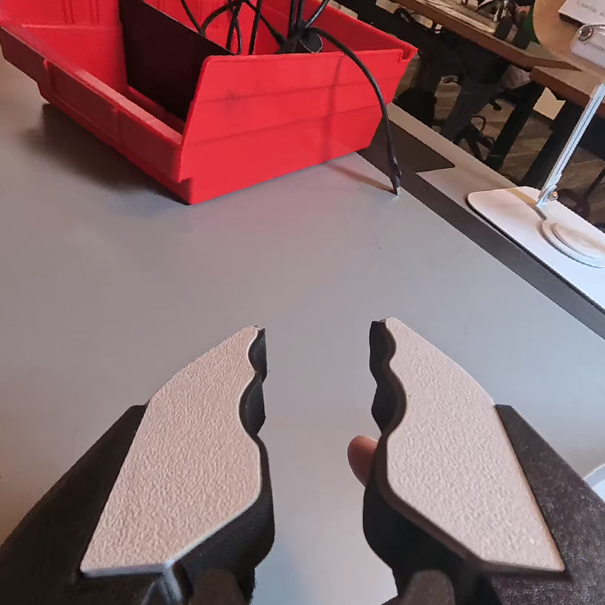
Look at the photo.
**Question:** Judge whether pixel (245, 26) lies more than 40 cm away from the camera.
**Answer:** yes

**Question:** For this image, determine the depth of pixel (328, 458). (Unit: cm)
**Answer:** Close to 19.8 cm.

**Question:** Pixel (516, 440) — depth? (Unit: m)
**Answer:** It's about 0.079 m away.

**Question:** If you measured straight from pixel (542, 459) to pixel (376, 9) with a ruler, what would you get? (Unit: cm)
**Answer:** Estimated: 233.5 cm.

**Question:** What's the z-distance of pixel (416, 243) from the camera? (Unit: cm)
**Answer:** Roughly 37.9 cm from the viewpoint.

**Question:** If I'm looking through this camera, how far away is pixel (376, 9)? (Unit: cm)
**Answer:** Around 199.6 cm.

